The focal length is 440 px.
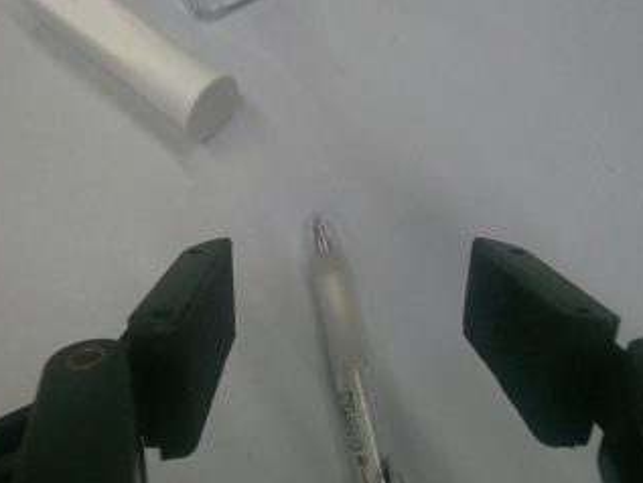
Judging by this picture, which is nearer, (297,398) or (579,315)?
(579,315)

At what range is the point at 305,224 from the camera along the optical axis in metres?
0.165

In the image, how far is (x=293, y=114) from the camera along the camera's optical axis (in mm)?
176

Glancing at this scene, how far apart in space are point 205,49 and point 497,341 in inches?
6.20

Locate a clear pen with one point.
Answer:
[345, 341]

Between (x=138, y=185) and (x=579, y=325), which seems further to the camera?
(x=138, y=185)

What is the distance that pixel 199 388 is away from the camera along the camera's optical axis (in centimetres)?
7.3

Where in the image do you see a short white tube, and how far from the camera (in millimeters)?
(140,61), 150 millimeters

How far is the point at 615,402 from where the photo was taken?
65 mm

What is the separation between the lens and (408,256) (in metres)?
0.167

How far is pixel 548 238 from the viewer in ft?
0.575

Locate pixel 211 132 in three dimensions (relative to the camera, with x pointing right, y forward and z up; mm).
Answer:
(-42, 168, 42)

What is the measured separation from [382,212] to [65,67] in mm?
137

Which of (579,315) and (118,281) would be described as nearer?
(579,315)

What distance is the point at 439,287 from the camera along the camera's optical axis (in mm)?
165

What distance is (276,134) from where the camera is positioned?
173 millimetres

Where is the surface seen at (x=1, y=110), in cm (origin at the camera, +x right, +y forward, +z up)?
(-12.3, 16.3, 5.0)

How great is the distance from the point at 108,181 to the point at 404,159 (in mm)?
114

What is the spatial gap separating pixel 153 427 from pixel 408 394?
10.6 centimetres
